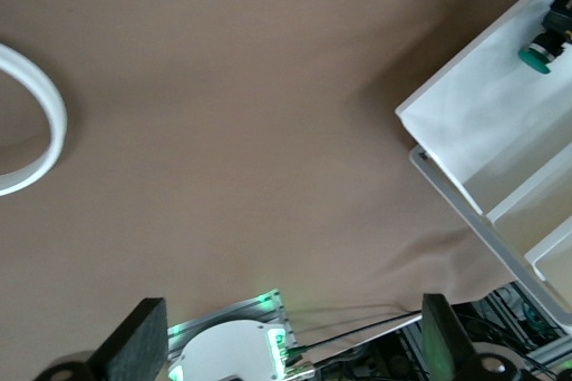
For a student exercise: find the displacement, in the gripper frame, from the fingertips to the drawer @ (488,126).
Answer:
right: 21.0cm, up: 4.9cm and forward: 36.7cm
